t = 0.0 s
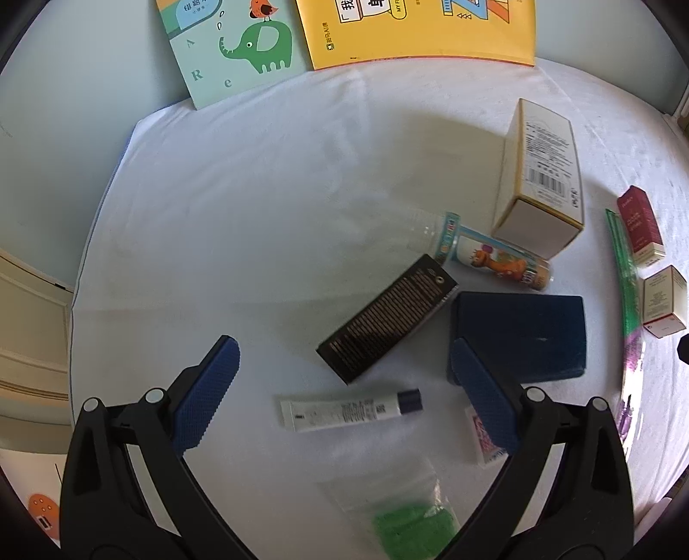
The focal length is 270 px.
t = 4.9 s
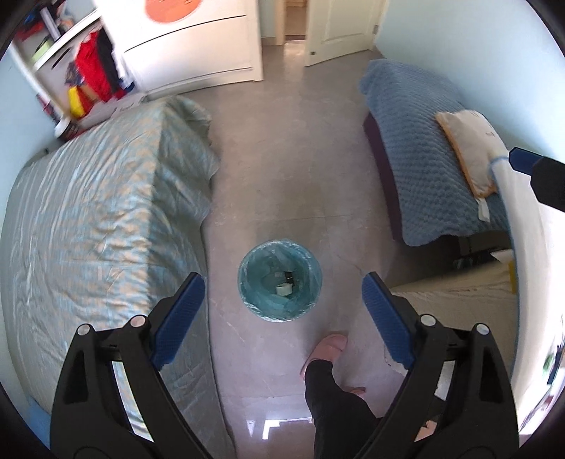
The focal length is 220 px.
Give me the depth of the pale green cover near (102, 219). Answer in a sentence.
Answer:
It's 463 mm away.
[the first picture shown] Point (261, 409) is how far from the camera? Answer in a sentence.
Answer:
The camera is 142 mm from point (261, 409).
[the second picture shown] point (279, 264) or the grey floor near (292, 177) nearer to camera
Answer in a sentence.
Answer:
The closer one is point (279, 264).
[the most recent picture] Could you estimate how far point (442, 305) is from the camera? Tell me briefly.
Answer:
Looks like 406 mm.
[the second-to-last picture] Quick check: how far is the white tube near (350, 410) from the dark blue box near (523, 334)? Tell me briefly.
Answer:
roughly 101 mm
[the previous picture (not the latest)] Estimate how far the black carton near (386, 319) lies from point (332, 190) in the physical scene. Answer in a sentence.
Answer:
That's roughly 106 mm.
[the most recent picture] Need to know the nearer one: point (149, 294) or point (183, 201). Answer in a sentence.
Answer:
I'd say point (149, 294).
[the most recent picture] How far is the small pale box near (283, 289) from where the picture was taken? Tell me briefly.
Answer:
Looks like 720 mm.
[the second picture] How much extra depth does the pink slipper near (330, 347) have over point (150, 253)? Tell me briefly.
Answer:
251 mm behind.
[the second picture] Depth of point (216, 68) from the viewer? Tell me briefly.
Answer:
Looks like 1003 mm.
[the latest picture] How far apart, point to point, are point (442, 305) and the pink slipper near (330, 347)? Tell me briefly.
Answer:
Best guess: 466 mm.
